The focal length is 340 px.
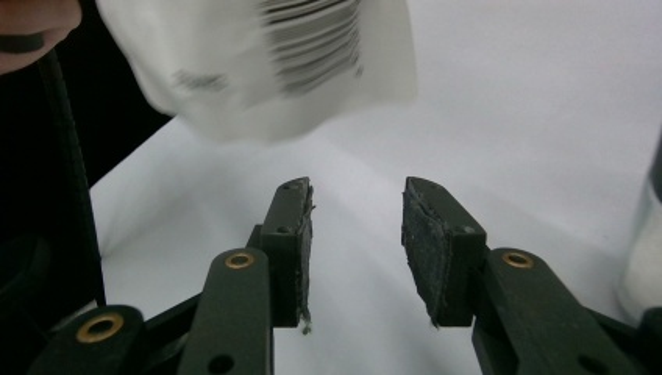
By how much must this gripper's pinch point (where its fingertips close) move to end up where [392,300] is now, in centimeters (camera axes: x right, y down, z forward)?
(2.0, 4.5, 4.2)

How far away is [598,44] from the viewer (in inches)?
7.66

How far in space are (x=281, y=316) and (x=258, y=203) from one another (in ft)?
0.552

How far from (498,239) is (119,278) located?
265mm

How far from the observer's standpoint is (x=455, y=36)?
0.264 m

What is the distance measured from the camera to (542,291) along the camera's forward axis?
0.199 feet

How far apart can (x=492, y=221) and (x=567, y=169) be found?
1.66 inches

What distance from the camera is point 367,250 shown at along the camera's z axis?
0.177m

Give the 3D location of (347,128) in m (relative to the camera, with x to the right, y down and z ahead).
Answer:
(0.012, -0.043, 0.249)

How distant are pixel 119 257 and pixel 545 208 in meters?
0.302

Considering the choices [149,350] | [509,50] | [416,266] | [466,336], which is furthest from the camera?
[509,50]

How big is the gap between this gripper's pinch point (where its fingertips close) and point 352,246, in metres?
0.075

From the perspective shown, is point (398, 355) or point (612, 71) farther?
point (612, 71)

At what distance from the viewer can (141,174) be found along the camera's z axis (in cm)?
35.6

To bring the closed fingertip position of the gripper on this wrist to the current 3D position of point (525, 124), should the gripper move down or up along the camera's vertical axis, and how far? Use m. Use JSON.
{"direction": "up", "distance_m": 0.041}

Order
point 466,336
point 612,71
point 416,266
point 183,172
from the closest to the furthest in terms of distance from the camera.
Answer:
point 416,266
point 466,336
point 612,71
point 183,172

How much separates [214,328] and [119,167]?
414 millimetres

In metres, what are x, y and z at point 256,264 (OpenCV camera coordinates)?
(-0.015, 0.016, 0.071)

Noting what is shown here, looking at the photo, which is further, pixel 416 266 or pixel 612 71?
pixel 612 71

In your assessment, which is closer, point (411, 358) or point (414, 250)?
point (414, 250)

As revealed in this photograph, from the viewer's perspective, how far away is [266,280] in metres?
0.066

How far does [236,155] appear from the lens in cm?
29.4

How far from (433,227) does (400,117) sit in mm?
162

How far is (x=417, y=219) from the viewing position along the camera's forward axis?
9.2 cm

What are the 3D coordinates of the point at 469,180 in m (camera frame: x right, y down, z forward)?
(0.072, -0.003, 0.176)

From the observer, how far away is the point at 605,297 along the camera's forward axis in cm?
12.1

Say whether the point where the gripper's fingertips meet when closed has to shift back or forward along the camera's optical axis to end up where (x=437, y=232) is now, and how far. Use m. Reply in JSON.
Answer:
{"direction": "back", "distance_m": 0.035}
